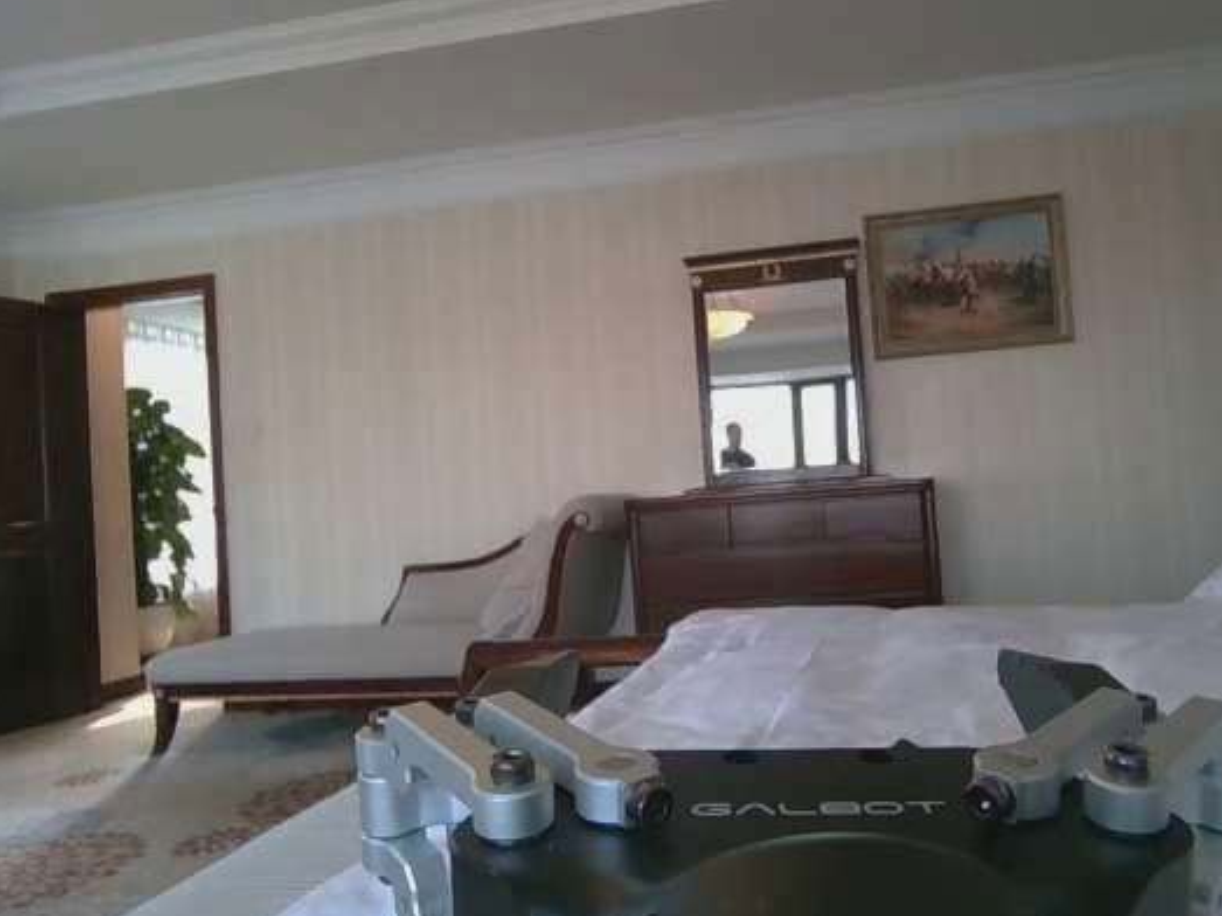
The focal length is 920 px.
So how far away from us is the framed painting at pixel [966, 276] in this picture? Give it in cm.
370.4
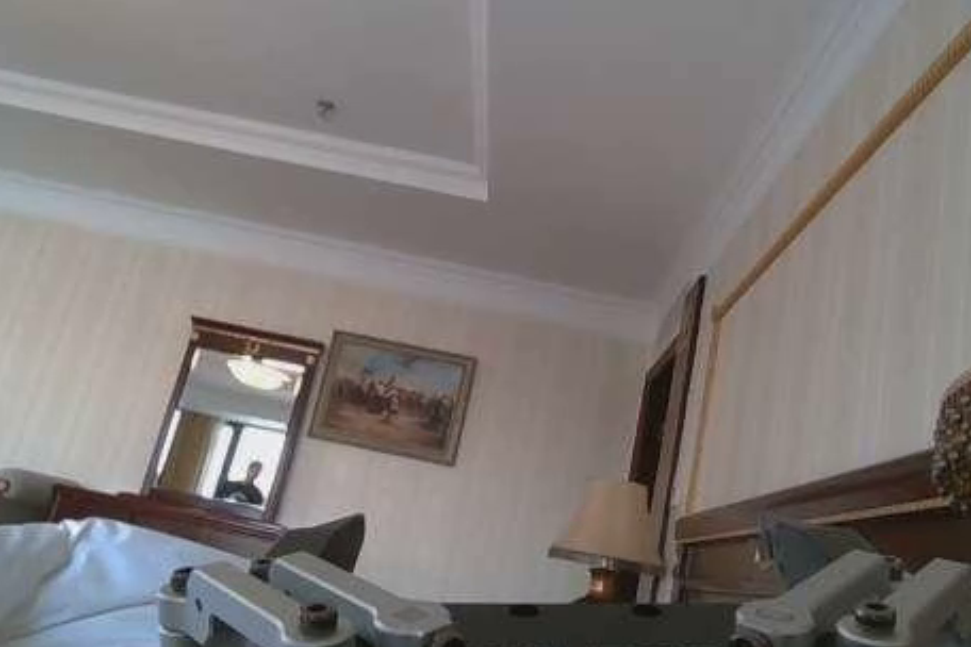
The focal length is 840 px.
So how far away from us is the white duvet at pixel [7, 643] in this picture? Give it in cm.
104.5
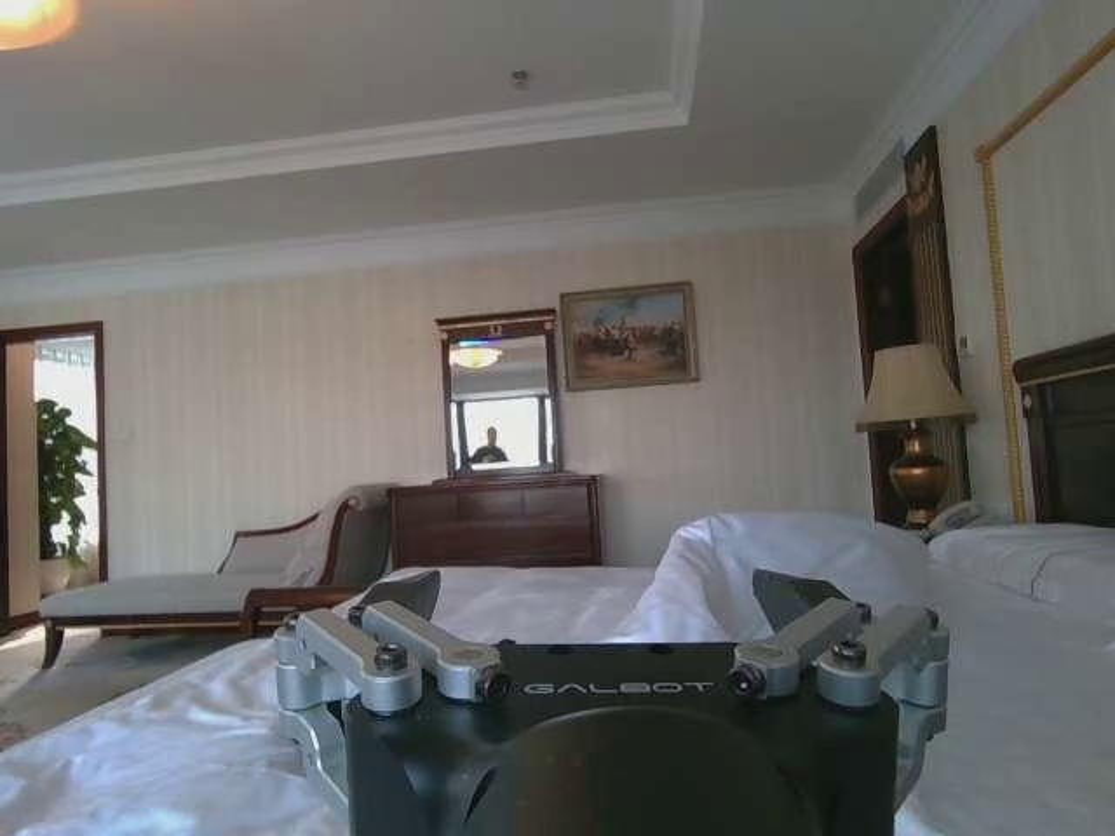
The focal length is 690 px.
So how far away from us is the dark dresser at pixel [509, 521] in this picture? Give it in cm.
362.7
